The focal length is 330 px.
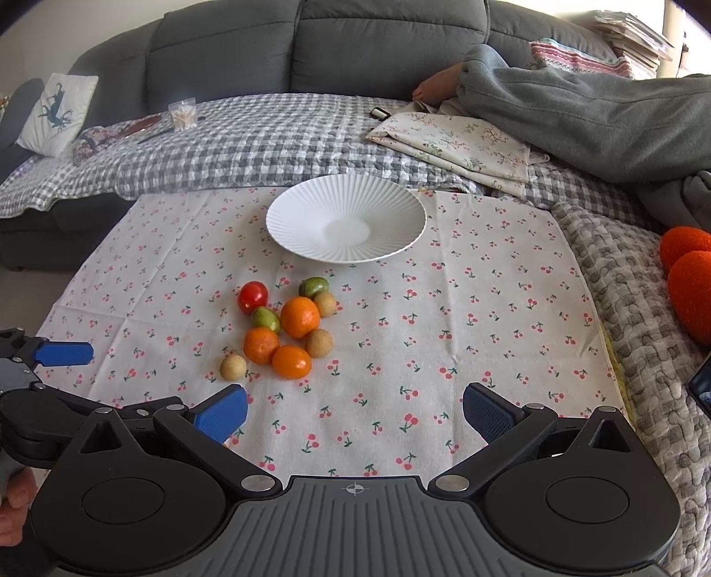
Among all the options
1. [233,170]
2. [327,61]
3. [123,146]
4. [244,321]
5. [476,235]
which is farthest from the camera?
[327,61]

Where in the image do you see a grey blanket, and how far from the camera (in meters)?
[600,111], 0.422 meters

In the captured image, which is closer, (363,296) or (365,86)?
(363,296)

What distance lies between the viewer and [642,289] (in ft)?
1.030

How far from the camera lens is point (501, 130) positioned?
0.588 m

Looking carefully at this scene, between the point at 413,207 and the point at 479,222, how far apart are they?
116mm

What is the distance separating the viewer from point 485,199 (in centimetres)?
49.9

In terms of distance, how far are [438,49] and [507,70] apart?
30.1 centimetres

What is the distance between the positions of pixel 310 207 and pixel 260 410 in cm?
31.0

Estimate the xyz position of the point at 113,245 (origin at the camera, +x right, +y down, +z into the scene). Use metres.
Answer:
(-0.433, -0.110, 0.465)

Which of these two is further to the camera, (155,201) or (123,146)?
(123,146)

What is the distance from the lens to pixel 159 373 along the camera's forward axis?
12.37 inches

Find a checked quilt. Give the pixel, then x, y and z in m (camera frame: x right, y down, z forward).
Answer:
(266, 133), at (-0.180, -0.348, 0.581)

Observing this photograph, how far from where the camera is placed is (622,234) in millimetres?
385

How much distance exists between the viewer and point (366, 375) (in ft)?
1.040

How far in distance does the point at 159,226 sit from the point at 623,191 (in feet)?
3.073

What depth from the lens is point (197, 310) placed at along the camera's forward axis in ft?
1.231

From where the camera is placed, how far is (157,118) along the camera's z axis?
2.800 ft

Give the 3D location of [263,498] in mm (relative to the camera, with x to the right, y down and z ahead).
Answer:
(-17, 36, 53)
